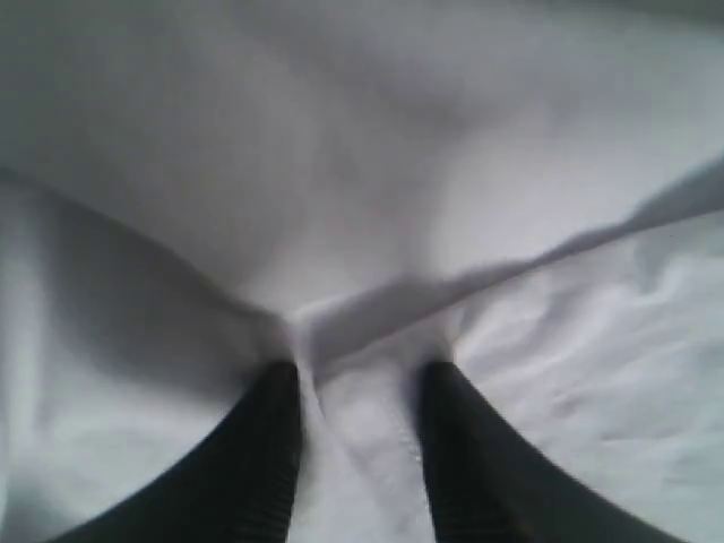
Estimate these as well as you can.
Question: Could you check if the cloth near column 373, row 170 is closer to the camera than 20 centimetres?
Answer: yes

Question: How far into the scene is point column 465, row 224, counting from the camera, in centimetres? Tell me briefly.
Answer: The camera sees point column 465, row 224 at a depth of 10.9 centimetres.

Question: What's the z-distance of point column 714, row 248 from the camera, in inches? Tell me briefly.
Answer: Point column 714, row 248 lies at roughly 4.5 inches from the camera.

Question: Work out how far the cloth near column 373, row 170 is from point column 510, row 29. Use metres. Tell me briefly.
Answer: The distance from the cloth near column 373, row 170 to point column 510, row 29 is 0.036 metres.

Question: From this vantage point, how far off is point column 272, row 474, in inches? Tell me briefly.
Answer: Point column 272, row 474 has a depth from the camera of 3.6 inches.

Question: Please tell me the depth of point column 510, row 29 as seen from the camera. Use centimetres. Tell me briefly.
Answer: The range from the camera to point column 510, row 29 is 10.4 centimetres.

